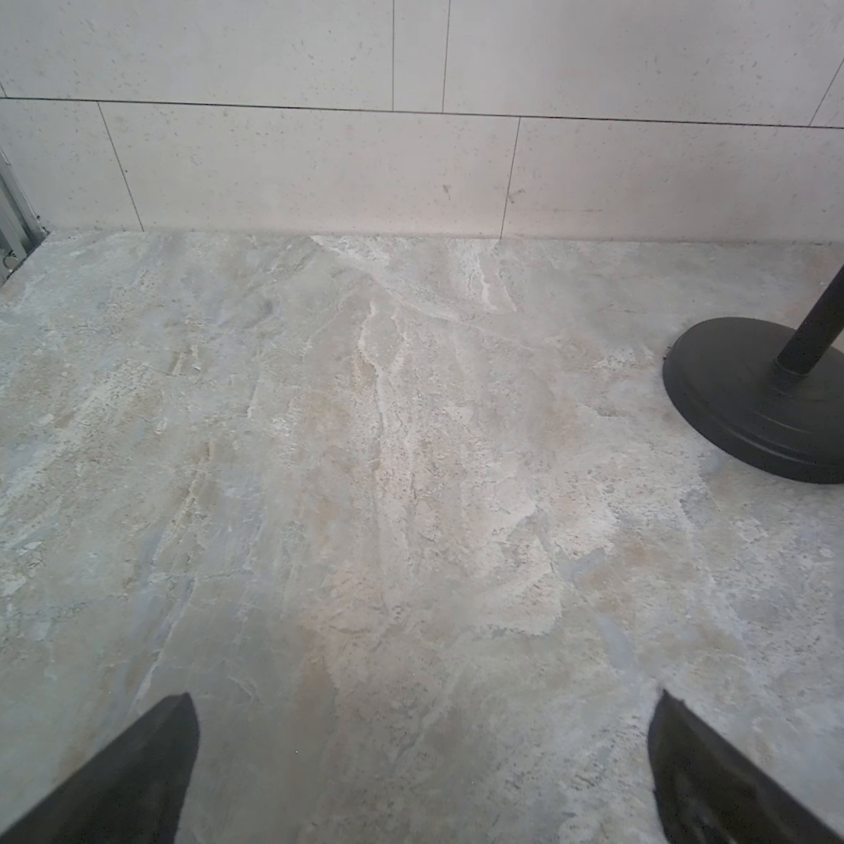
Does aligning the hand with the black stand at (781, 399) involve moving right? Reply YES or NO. YES
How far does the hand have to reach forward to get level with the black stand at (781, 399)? 17 cm
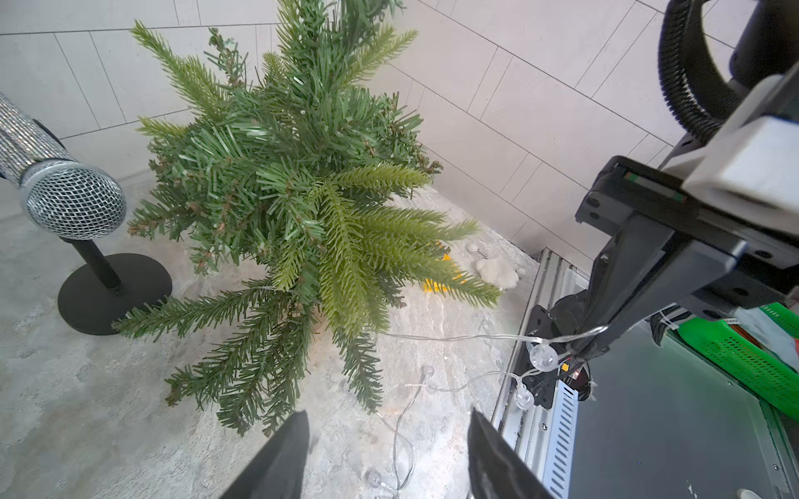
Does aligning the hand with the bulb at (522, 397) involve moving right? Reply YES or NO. YES
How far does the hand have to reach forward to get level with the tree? 14 cm
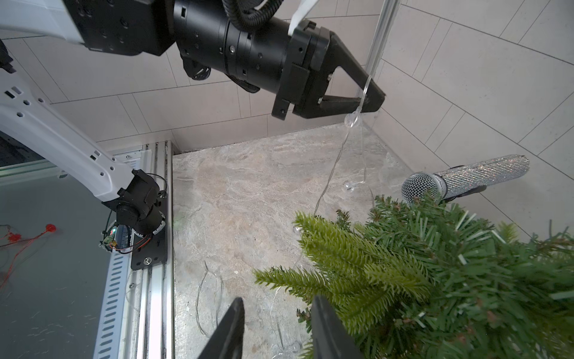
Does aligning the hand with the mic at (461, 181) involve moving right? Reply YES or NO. YES
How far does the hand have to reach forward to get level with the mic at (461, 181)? 20 cm
